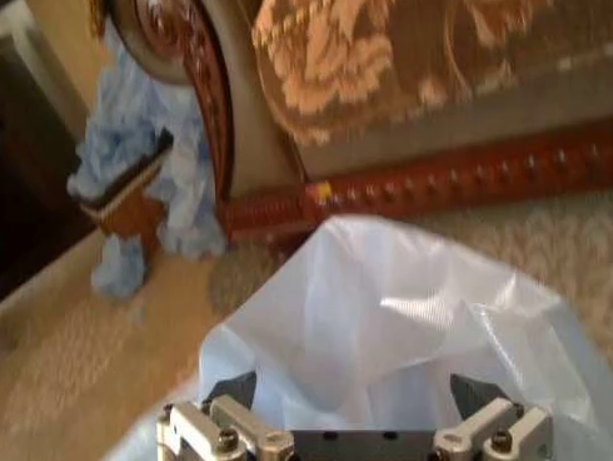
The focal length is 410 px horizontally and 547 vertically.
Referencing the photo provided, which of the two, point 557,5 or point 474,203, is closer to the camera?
point 557,5

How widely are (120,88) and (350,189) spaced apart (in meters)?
0.921

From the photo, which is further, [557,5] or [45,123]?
[45,123]

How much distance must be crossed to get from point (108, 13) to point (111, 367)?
63.9cm

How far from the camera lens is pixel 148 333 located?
1082 millimetres

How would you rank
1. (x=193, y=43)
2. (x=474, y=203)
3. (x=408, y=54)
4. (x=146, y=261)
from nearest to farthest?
(x=408, y=54) < (x=474, y=203) < (x=193, y=43) < (x=146, y=261)

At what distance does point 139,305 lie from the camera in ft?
3.943

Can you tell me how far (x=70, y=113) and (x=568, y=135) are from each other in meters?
2.194

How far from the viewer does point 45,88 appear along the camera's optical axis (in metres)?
2.027

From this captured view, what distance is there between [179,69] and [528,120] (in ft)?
2.039

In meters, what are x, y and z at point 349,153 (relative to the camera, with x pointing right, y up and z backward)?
(0.081, 0.106, -0.753)

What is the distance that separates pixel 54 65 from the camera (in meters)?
2.024

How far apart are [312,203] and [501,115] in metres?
0.375

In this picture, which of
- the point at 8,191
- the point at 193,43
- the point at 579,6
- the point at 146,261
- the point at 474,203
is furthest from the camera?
the point at 8,191

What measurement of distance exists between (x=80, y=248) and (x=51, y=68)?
73.9cm

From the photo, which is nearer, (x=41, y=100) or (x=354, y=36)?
(x=354, y=36)

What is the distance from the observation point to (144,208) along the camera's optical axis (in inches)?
52.95

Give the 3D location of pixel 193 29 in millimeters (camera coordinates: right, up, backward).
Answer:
(-200, 267, -744)

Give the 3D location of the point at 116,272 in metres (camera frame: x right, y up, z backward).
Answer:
(-0.550, -0.093, -1.213)

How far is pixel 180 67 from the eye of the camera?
2.621 feet

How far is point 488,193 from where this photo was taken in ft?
2.149

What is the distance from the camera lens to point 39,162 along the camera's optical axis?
1.758 meters

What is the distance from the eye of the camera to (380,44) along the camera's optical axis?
0.542 metres
